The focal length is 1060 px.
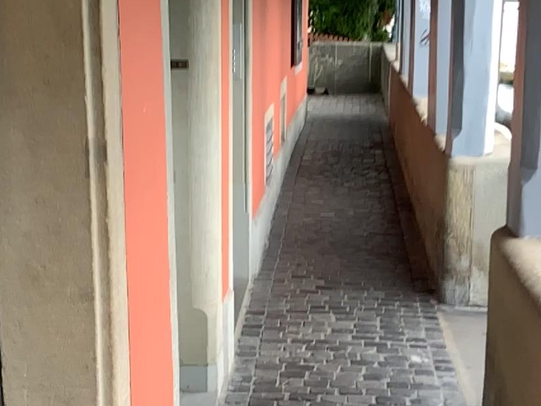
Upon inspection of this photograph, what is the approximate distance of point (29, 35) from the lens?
185 cm

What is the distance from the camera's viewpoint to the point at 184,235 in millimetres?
3539

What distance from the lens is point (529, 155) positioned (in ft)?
11.3

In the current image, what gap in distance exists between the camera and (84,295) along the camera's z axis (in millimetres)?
1933

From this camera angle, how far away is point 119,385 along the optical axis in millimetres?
2011

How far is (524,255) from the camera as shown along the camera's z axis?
3.27 meters

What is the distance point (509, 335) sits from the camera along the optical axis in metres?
3.21

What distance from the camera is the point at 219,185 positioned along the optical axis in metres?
4.18

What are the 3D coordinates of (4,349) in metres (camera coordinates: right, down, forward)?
(-0.50, 0.27, 1.97)

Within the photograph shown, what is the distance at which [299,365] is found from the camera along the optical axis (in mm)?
4530
